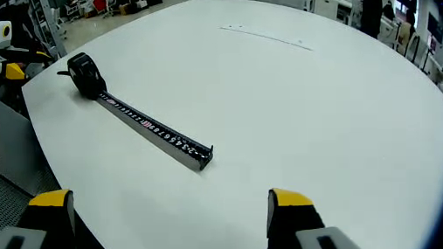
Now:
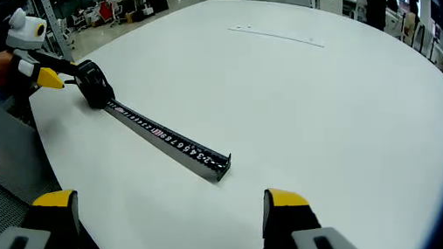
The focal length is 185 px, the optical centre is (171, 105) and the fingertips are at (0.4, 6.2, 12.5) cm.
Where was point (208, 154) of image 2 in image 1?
[192, 145]
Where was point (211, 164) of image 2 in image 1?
[195, 155]
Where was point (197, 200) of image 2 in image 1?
[183, 190]
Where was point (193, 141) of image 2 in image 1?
[179, 132]
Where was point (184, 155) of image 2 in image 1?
[171, 146]
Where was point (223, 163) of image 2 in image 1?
[206, 154]
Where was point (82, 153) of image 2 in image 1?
[75, 142]
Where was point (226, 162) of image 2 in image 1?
[209, 153]
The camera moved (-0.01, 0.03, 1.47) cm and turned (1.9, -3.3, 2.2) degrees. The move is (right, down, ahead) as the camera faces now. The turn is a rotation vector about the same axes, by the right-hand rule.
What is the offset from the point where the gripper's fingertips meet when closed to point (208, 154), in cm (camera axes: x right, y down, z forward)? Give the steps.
Match in image 1: (192, 145)
Lens distortion: small
Without the rotation = (192, 145) rotated by (-1.9, 3.3, -2.2) degrees = (205, 151)
Parallax in x = 205 - 208 = -3 px, too small to triangulate
Estimated depth ≈ 19.4 cm
Right of the camera ≈ 4.0 cm
Down from the camera ≈ 5.3 cm
From the fingertips = (right, down, depth) - fingertips = (4.0, 5.3, 19.4) - (0.4, 6.2, 12.5) = (3.6, -0.9, 6.9) cm
Between the fingers? no
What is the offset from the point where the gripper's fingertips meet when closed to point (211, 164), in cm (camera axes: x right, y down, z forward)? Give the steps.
Match in image 1: (195, 155)
Lens distortion: small
Without the rotation = (195, 155) rotated by (-1.9, 3.3, -2.2) degrees = (208, 161)
Parallax in x = 208 - 211 = -3 px, too small to triangulate
Estimated depth ≈ 18.2 cm
Right of the camera ≈ 4.1 cm
Down from the camera ≈ 6.1 cm
From the fingertips = (right, down, depth) - fingertips = (4.1, 6.1, 18.2) - (0.4, 6.2, 12.5) = (3.7, -0.1, 5.7) cm
Between the fingers? no
